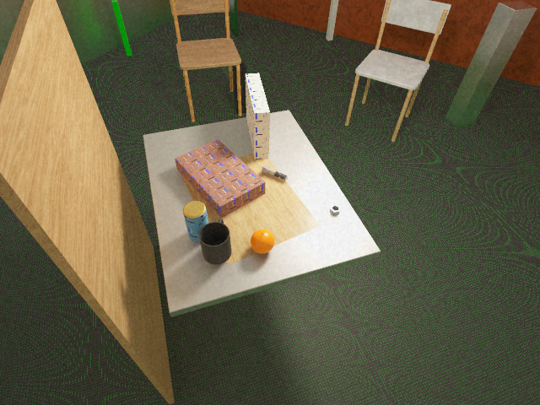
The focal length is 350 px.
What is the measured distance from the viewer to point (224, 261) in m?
1.02

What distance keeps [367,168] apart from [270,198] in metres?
1.44

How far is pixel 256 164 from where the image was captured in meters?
1.31

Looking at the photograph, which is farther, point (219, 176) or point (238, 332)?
point (238, 332)

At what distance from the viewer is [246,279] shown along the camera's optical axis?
0.98 m

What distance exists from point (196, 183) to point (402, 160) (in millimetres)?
1812

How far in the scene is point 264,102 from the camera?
1221 millimetres

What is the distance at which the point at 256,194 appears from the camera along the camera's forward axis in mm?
1175

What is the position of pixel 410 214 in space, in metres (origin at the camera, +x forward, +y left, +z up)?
(2.162, -0.876, -0.076)

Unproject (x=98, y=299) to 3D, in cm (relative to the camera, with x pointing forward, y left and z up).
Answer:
(76.4, 37.8, -21.5)

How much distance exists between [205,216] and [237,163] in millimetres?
293

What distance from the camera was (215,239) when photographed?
3.475 ft

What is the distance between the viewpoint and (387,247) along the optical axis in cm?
199.1

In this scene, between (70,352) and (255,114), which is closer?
(255,114)

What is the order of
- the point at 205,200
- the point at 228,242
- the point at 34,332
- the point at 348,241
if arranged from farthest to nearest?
the point at 34,332, the point at 205,200, the point at 348,241, the point at 228,242

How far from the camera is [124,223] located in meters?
1.27

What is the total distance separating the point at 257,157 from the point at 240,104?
1569 mm
